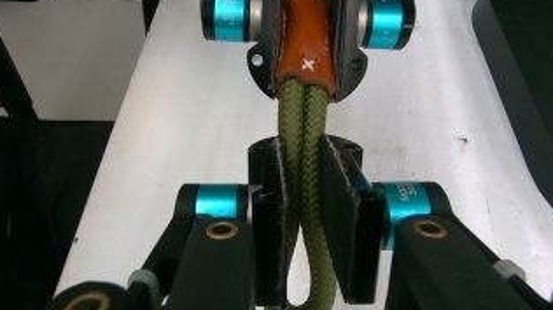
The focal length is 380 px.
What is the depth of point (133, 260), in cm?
22.8
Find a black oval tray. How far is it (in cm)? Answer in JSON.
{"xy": [552, 18], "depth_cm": 35.2}
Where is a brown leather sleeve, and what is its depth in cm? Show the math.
Location: (305, 62)
Endpoints: (281, 42), (329, 45)
Apparent span = √((329 - 281)² + (45 - 42)²) = 48 px
Real span ≈ 1.4 cm
Distance = focal length × real span / apparent span = 380 × 1.4 / 48 = 11.1 cm
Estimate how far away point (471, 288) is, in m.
0.055
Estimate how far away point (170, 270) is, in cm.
7.4
